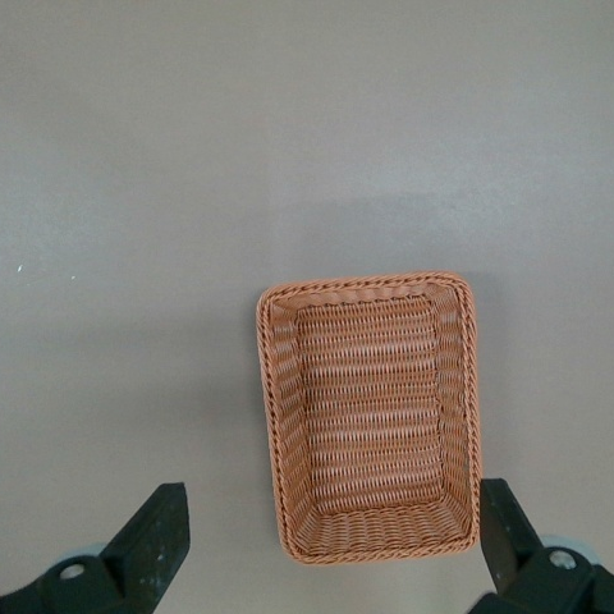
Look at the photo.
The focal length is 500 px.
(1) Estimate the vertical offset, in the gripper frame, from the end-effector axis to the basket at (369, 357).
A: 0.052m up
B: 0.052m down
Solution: B
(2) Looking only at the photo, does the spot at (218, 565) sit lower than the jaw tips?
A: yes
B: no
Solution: A
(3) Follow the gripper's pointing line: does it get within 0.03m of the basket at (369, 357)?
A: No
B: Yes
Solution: A
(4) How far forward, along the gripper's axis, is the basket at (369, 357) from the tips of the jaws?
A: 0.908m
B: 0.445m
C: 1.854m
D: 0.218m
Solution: B
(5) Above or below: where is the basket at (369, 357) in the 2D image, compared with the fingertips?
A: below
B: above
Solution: B
